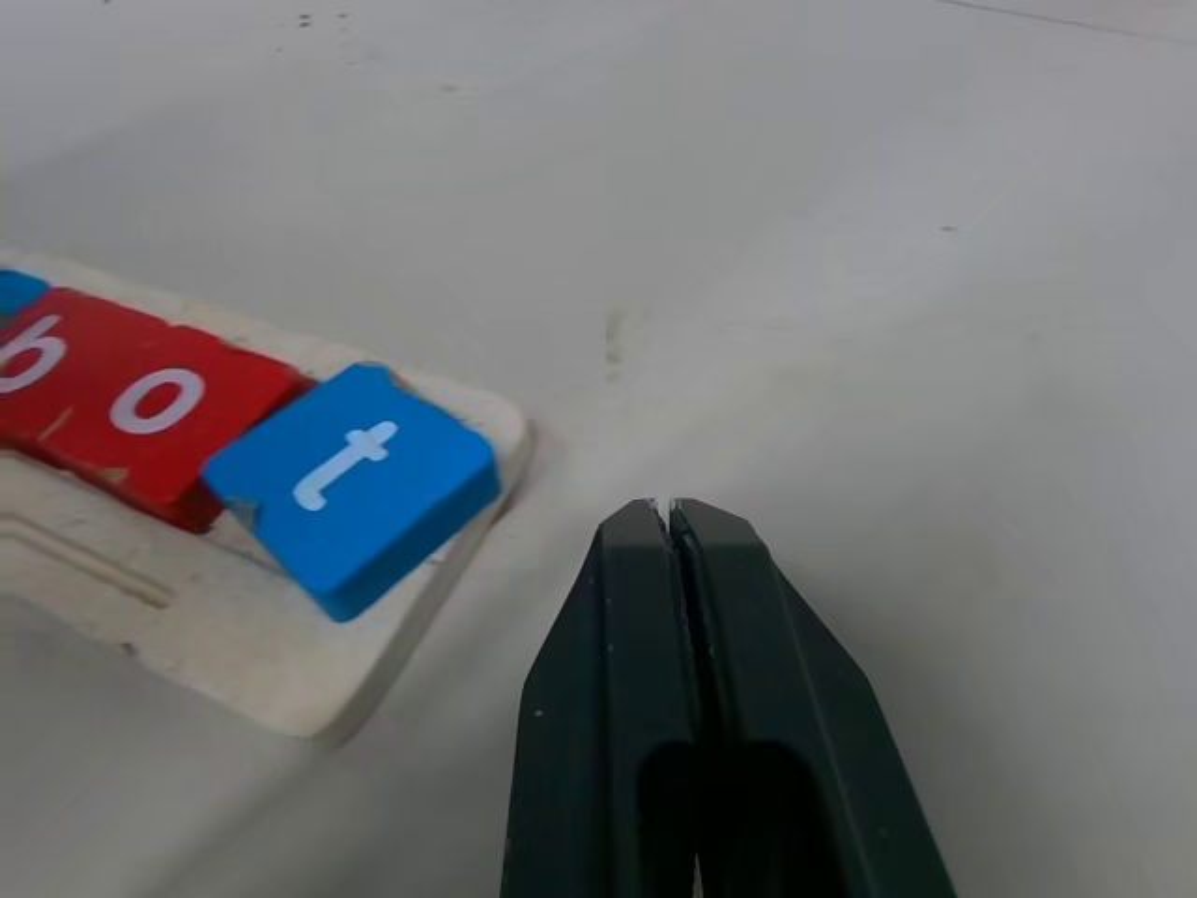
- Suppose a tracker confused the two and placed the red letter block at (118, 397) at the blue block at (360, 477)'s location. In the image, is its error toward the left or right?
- right
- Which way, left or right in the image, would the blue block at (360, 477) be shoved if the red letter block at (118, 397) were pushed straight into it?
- right
